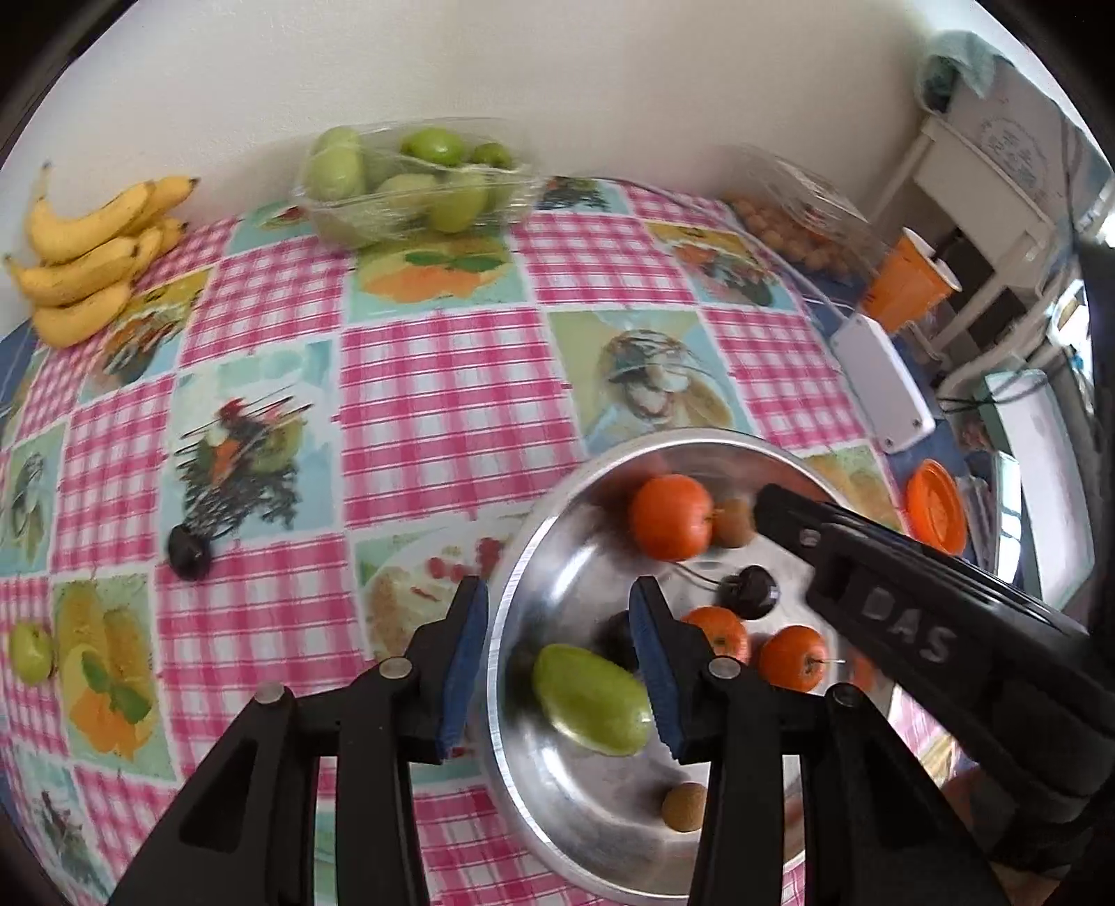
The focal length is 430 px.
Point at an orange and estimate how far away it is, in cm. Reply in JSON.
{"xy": [671, 507], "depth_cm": 18.4}
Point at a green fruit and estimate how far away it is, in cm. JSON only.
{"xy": [590, 700], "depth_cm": 14.6}
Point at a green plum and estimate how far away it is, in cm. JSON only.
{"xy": [439, 146], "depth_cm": 23.7}
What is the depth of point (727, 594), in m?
0.205
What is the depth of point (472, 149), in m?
0.282
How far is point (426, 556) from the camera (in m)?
0.187
